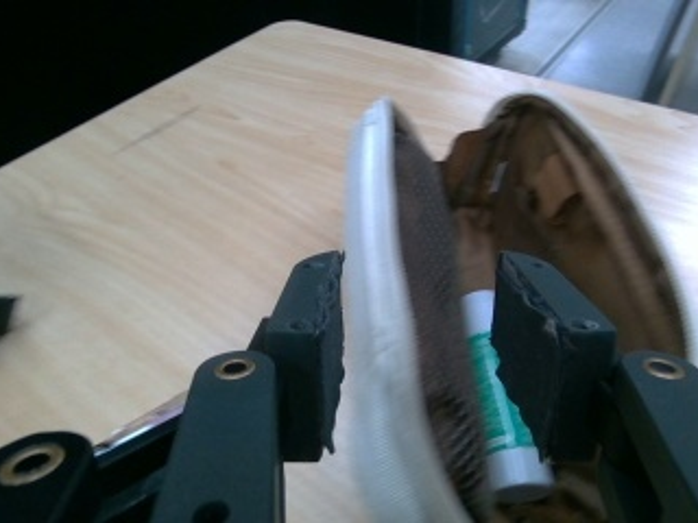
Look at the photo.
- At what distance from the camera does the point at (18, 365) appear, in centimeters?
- The camera is 27.6 cm from the point at (18, 365).
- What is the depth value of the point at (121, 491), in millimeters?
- 64 mm, roughly.
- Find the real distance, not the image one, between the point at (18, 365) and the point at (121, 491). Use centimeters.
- About 26.4 cm apart.
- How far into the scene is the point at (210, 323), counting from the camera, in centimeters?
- Roughly 28.0 cm.
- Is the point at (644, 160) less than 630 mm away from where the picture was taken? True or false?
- true
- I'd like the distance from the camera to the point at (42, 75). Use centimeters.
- About 69.5 cm from the camera.
